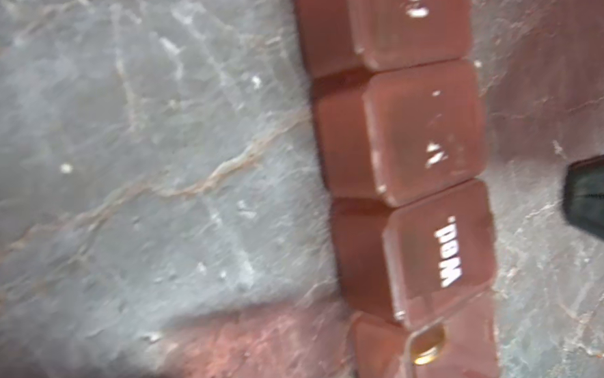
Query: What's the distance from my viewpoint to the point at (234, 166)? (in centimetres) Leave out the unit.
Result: 10.7
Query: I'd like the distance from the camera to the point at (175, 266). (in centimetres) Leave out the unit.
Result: 9.8
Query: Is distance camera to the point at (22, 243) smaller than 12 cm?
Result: Yep
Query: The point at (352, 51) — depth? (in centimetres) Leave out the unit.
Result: 10.2
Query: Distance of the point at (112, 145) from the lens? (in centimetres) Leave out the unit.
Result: 9.0
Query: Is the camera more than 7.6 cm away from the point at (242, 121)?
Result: Yep
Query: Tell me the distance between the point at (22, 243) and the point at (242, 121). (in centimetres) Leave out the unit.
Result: 5.2
